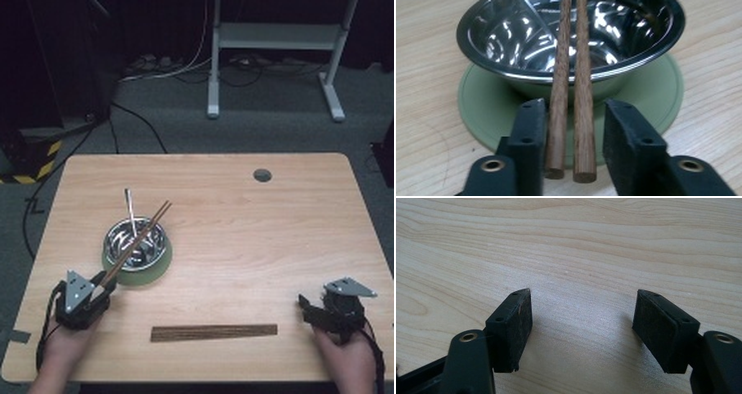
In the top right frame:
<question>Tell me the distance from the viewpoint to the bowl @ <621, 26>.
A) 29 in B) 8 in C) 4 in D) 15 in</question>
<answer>B</answer>
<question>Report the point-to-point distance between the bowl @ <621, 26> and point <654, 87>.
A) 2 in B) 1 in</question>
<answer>A</answer>
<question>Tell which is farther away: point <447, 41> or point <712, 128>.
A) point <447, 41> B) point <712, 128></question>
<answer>A</answer>
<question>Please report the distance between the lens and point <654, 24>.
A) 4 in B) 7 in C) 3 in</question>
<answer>B</answer>
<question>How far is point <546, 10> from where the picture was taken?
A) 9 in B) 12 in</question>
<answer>A</answer>
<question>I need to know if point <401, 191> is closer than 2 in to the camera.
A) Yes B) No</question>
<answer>B</answer>
